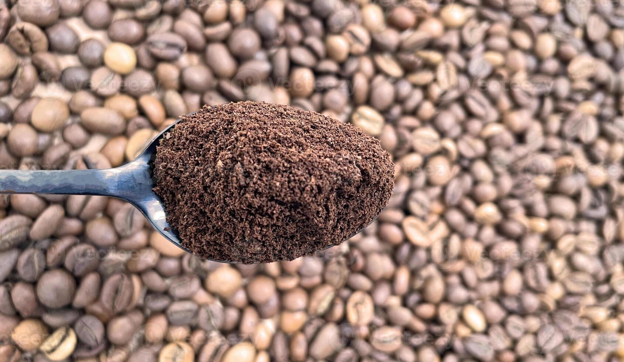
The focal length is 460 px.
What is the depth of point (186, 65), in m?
0.118
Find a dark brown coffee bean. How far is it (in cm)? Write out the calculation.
Pixel: (27, 38)
Endpoints: (7, 34), (47, 44)
Size in pixels = √((47 - 7)² + (44 - 34)²) = 41 px
Actual size ≈ 1.0 cm
Distance = focal length × actual size / size in pixels = 460 × 1.0 / 41 = 11.2 cm
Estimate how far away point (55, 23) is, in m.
0.113
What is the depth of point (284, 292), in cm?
12.3
